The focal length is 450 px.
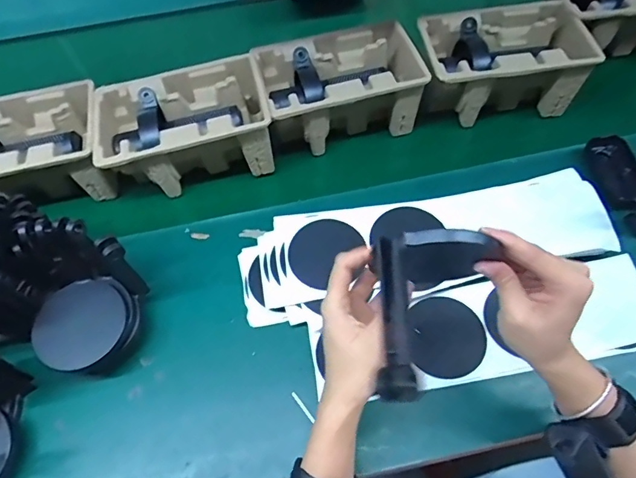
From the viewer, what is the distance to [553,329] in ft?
1.107

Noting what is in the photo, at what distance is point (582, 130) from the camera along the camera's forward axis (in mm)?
744

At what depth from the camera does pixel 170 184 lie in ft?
2.056

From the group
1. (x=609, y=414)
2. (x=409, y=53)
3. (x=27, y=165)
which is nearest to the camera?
(x=609, y=414)

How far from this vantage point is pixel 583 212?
0.559 meters

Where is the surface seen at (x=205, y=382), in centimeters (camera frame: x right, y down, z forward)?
(-12.9, 16.5, 51.9)

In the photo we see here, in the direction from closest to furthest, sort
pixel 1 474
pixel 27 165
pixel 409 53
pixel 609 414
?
pixel 609 414, pixel 1 474, pixel 27 165, pixel 409 53

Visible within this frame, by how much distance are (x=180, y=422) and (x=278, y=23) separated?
0.792 meters

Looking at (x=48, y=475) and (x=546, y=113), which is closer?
(x=48, y=475)

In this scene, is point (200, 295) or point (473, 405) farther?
point (200, 295)

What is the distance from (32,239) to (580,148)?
684 mm

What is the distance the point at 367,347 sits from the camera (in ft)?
1.161

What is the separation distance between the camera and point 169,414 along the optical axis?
500mm

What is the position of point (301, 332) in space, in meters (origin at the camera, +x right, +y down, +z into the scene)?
(-0.019, 0.108, 0.519)

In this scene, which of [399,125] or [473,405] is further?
[399,125]

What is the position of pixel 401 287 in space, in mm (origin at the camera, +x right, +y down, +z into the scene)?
(56, 32, 301)

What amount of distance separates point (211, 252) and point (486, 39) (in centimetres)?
50.5

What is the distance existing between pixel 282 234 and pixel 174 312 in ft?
0.541

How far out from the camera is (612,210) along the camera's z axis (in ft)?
1.898

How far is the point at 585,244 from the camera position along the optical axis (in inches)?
22.58

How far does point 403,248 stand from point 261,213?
1.115ft

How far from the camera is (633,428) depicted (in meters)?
0.370

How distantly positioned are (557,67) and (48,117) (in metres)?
0.704
